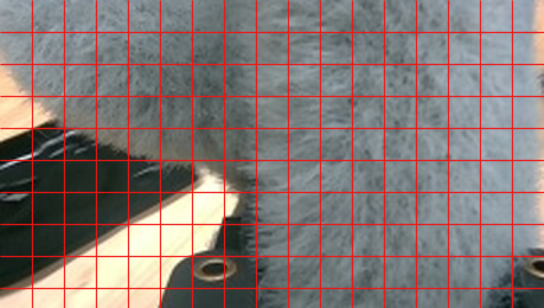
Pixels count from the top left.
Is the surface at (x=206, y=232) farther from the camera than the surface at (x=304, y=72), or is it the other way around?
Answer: surface at (x=206, y=232)
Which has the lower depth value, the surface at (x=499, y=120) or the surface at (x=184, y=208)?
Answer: surface at (x=499, y=120)
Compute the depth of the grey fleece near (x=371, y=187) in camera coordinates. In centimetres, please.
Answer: 7.1
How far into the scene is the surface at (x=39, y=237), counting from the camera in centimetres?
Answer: 34.8
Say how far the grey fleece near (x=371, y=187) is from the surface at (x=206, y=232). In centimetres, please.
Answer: 30.8
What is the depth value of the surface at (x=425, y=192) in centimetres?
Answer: 7.0
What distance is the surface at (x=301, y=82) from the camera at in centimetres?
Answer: 7.5
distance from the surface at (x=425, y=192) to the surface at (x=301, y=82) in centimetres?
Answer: 2.3
